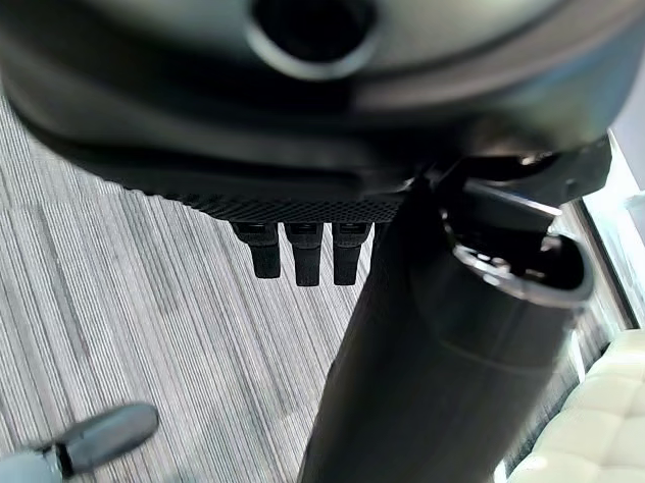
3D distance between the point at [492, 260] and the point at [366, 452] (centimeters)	6
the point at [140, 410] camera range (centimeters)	52
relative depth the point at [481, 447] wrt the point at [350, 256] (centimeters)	-8
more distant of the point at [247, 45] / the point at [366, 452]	point at [366, 452]
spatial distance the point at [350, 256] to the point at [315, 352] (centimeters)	55
